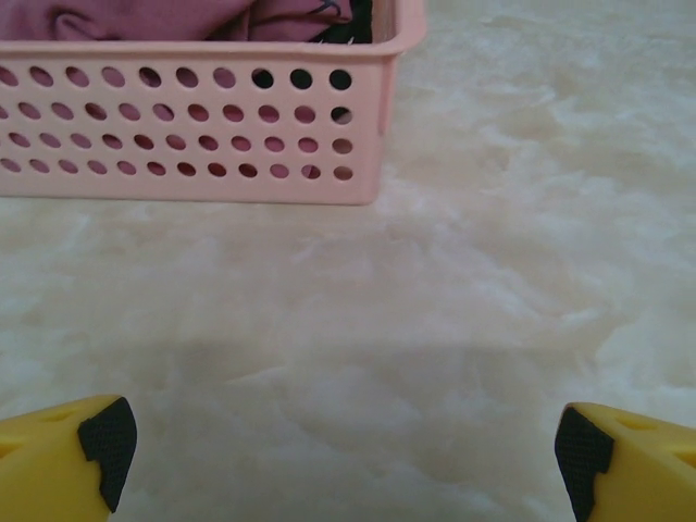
### Is the gap between the camera and the spot at (210,328) smaller than 0.2 m? (yes/no)
Yes.

### What's the distance from my viewpoint to the spot at (607,209) (metres)? Leave out the unit.
0.208

### How far is the spot at (607,209) to the spot at (692,184) (metres)? Leave out the unit.
0.053

### How long would a straight line from the spot at (210,328) to the spot at (384,264) be (metres)? Leave out the unit.
0.079

### Find the depth of the spot at (384,264). Measure in metres. Leave out the unit.
0.191

### Camera distance of the spot at (558,117) (metres)? Leave out the unit.
0.258

### Which sits in front relative to the camera, the spot at (665,33) or the spot at (692,184)?
spot at (692,184)

